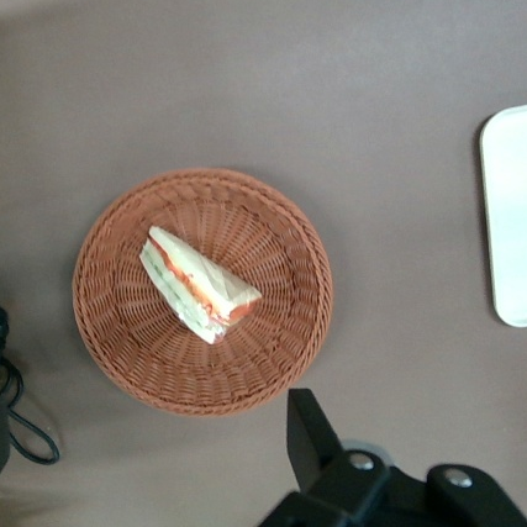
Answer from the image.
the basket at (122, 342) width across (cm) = 29.7
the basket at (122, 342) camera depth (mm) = 591
